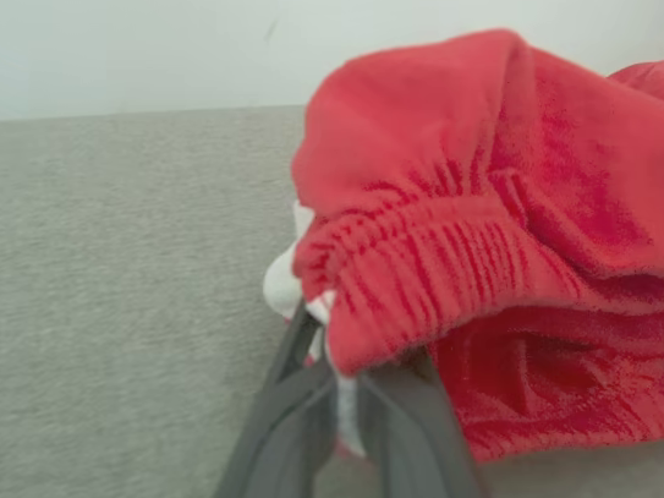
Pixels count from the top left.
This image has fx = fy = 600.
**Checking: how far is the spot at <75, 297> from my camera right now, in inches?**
7.5 in

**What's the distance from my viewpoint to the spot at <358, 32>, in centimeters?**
52.3 cm

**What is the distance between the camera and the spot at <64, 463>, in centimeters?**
14.4 cm

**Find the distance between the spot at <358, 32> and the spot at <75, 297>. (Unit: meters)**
0.406 m

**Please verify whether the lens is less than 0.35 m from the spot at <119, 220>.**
yes

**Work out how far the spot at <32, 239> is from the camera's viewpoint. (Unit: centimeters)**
21.3 cm

